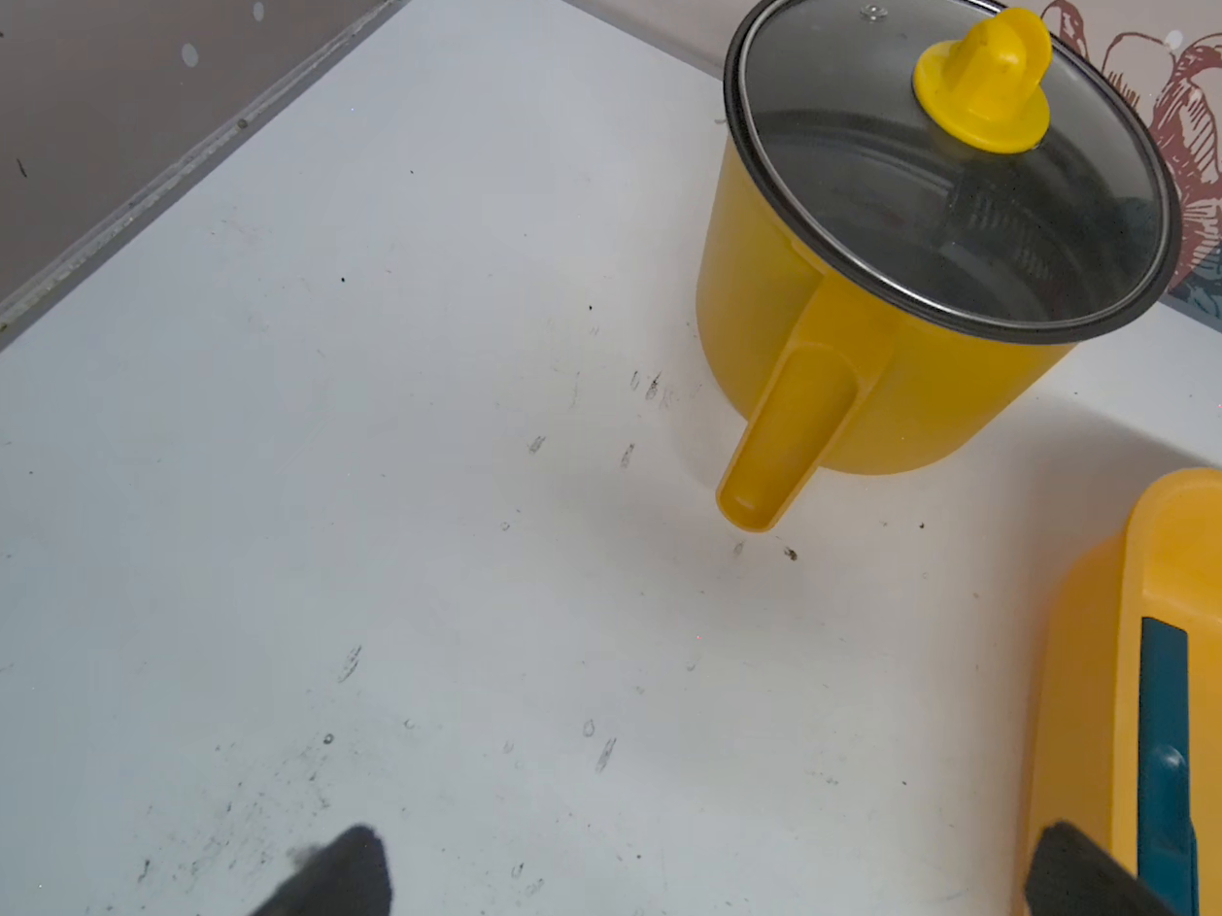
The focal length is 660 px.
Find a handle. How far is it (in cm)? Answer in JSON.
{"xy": [835, 354], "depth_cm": 19.4}
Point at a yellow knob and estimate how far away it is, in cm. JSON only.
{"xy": [977, 74], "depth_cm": 20.7}
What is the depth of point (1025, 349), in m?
0.209
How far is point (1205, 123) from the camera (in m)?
0.371
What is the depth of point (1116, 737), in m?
0.206
